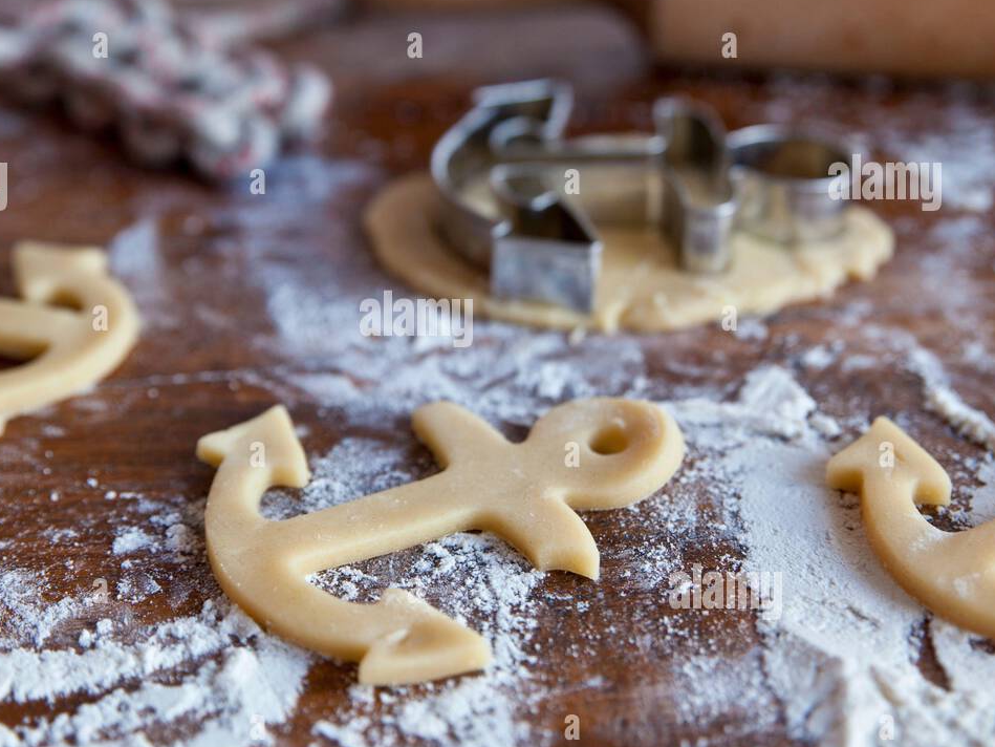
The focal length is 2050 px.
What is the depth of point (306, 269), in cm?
37.7
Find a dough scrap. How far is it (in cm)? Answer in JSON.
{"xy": [626, 269], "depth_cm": 36.6}
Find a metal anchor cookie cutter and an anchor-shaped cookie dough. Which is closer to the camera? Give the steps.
Metal anchor cookie cutter: pixel (647, 190), depth ≈ 37.8 cm
Anchor-shaped cookie dough: pixel (424, 514), depth ≈ 30.7 cm
Compare the depths: 30.7 < 37.8
Closer: anchor-shaped cookie dough
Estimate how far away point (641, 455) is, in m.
0.316
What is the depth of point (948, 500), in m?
0.313
